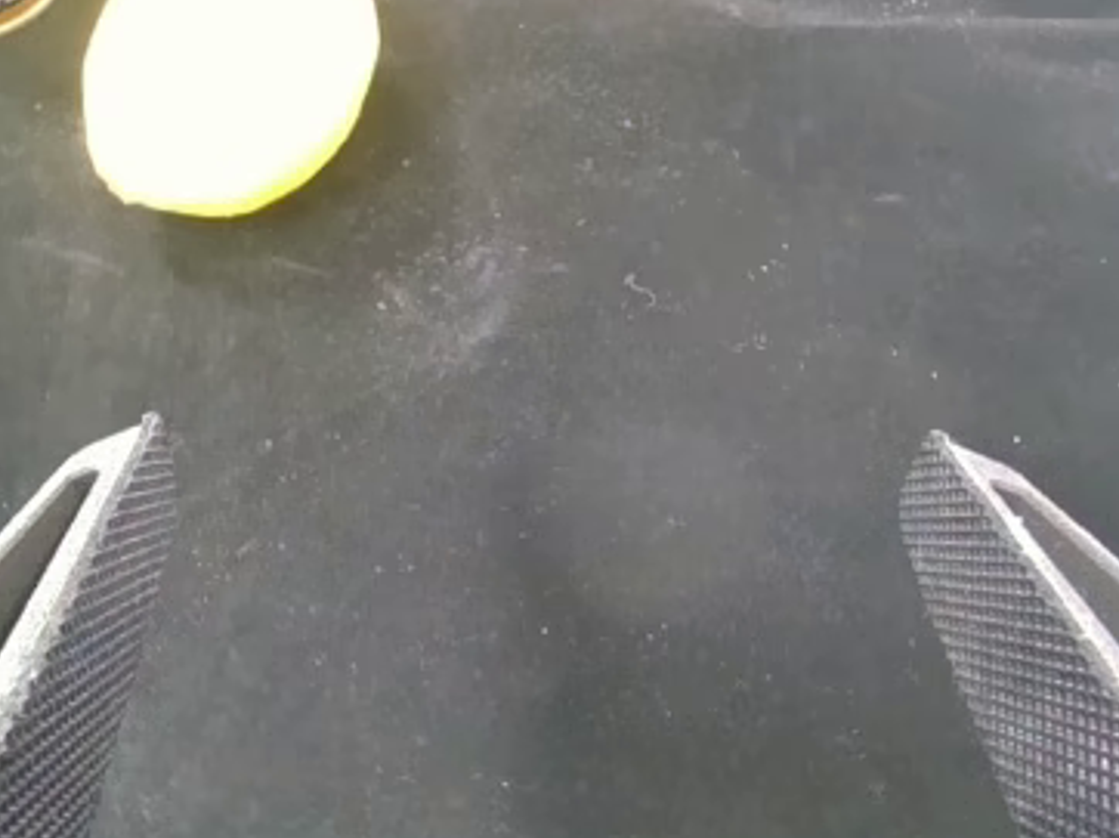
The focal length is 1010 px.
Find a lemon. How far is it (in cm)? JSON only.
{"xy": [230, 75], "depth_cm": 23.9}
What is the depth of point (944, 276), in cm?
26.8
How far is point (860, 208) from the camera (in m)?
0.278
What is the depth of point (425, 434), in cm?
24.6
